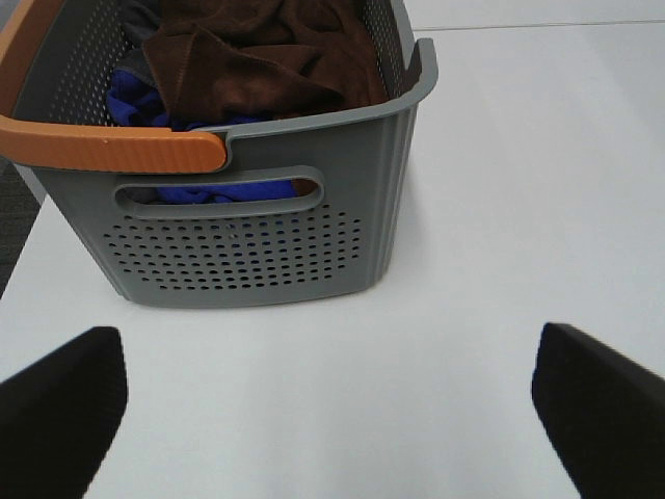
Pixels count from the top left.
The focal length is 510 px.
Prompt: Sideways move to line up with the orange rim strip near x=114, y=145, please.
Options: 0.107 meters right | 0.107 meters left
Response: 0.107 meters left

Prompt: How far do I need to slide sideways to line up with the blue cloth near x=140, y=103?
Options: 0.171 meters left | 0.171 meters right
Response: 0.171 meters left

Prompt: Compared with the jaws, is the grey perforated basket near x=250, y=251 on the left or the right?
Options: left | right
Response: left

Prompt: How far forward, along the gripper's axis, is the orange rim strip near x=114, y=145 from the tips of the jaws?
Options: 0.265 meters | 0.159 meters | 0.095 meters | 0.443 meters
Response: 0.159 meters

Prompt: Project the fingertip-to-blue cloth near x=140, y=103 vector onto the approach axis: how long is it?
Options: 0.769 meters | 0.391 meters | 1.513 meters | 0.199 meters
Response: 0.391 meters

